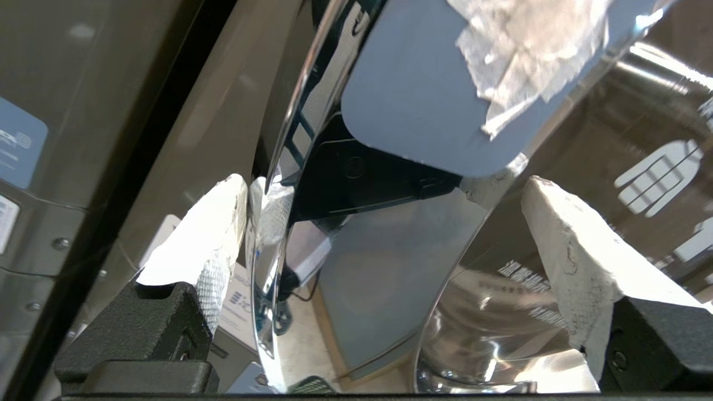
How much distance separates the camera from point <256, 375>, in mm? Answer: 458 mm.
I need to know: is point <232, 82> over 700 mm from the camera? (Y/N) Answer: N.
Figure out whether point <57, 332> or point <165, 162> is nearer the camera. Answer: Point <165, 162>.
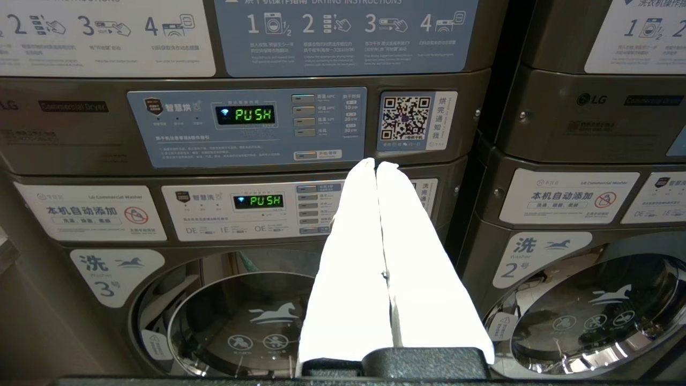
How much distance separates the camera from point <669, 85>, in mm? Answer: 452 mm.
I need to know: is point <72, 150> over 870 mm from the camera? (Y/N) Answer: N.
